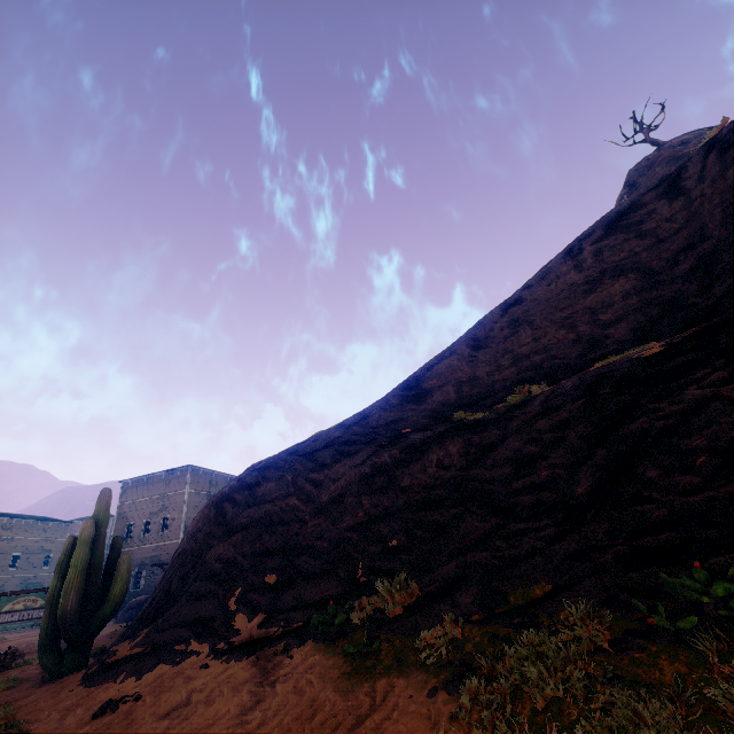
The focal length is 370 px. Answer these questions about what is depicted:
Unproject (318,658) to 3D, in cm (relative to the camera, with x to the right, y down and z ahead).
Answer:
(-71, 427, 537)

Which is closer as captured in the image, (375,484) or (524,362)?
(375,484)

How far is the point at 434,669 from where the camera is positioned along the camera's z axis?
4250mm

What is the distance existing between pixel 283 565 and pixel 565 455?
665 cm

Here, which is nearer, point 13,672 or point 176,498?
point 13,672

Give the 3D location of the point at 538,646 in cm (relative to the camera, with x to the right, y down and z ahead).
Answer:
(182, 296, 389)

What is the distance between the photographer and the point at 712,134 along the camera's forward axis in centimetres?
1168

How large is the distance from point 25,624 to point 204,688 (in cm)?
1454

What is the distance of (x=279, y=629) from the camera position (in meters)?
6.58

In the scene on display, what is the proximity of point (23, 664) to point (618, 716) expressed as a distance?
15360 mm

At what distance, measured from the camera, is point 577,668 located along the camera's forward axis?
3373 mm

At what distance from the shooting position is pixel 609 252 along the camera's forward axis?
482 inches

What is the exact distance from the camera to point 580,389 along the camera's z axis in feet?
26.0

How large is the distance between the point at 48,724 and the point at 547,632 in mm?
7361

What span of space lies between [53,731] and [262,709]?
11.2 feet

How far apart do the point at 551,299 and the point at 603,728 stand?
12551mm

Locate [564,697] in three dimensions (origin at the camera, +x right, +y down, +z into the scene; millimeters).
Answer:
(1714, 2867, 3180)

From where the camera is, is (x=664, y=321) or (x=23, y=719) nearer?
(x=23, y=719)

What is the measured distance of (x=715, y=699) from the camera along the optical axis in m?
2.63

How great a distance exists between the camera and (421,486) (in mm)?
8875

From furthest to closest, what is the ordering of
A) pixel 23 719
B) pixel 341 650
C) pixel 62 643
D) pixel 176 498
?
pixel 176 498 > pixel 62 643 > pixel 23 719 > pixel 341 650

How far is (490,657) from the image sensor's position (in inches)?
155

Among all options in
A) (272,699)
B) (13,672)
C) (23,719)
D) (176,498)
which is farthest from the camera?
(176,498)
